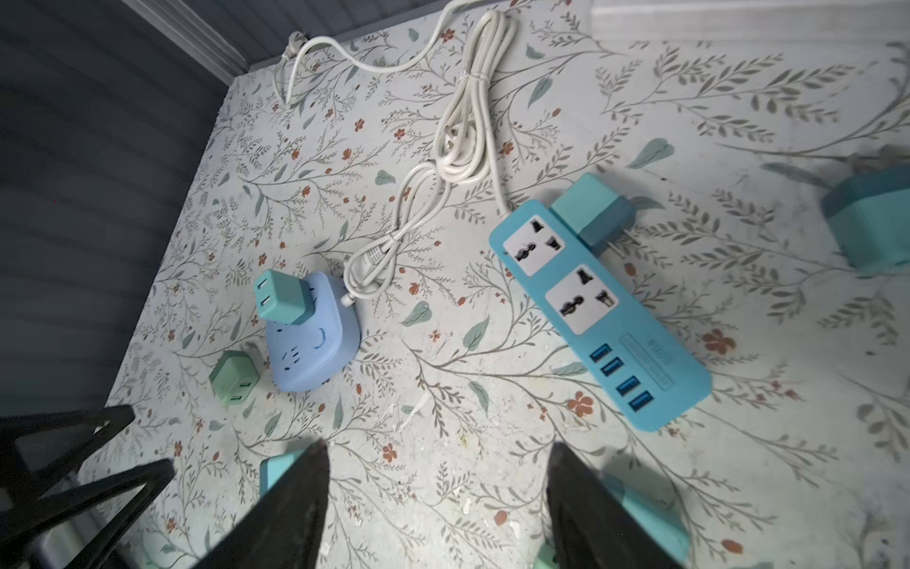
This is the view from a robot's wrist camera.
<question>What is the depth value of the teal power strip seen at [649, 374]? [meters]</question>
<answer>0.184</answer>
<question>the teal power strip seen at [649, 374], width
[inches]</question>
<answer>1.9</answer>
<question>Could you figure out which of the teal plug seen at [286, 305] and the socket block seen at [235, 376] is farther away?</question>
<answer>socket block</answer>
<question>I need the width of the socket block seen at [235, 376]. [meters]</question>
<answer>0.050</answer>
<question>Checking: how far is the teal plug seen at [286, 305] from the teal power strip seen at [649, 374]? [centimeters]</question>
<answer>28.3</answer>
